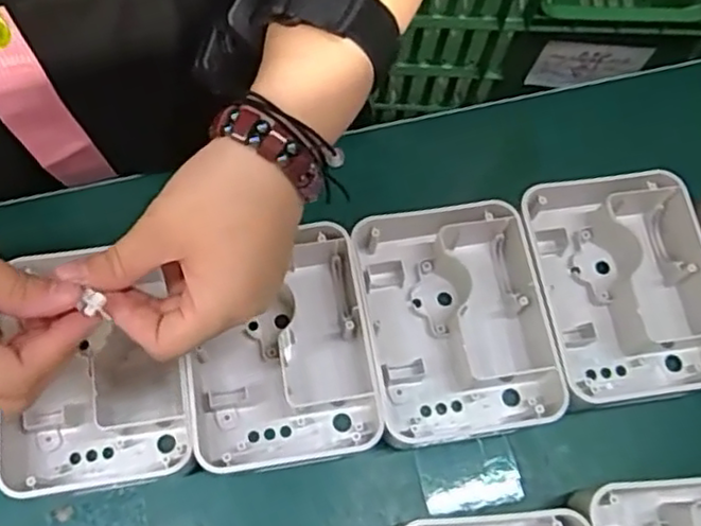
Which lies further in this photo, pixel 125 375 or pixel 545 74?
pixel 545 74

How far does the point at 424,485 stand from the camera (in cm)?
38.9

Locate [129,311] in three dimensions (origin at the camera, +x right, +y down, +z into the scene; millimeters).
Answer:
(-93, 20, 292)

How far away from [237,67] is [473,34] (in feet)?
0.913

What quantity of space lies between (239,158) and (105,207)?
19.7 centimetres

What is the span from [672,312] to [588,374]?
0.066 metres

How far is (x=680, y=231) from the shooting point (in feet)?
1.362

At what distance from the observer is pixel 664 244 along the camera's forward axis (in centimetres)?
42.9

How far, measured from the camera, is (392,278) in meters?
0.423

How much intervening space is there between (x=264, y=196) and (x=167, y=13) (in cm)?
12.3

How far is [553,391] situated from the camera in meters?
0.397

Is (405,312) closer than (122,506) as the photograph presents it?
No

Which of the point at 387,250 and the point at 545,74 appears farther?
the point at 545,74

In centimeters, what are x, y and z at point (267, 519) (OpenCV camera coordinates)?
(-4.5, 14.1, 38.3)

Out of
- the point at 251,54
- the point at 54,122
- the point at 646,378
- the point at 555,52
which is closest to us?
the point at 251,54

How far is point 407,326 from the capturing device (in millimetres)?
416

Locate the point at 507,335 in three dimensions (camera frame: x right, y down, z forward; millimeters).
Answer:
(92, 43, 414)

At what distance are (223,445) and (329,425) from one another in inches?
2.35

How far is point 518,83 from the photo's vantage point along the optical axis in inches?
23.66

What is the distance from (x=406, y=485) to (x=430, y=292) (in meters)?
0.113

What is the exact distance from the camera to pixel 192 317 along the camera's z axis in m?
0.282

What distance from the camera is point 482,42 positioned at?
56.0cm

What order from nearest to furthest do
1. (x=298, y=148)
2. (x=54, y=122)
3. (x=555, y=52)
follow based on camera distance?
1. (x=298, y=148)
2. (x=54, y=122)
3. (x=555, y=52)
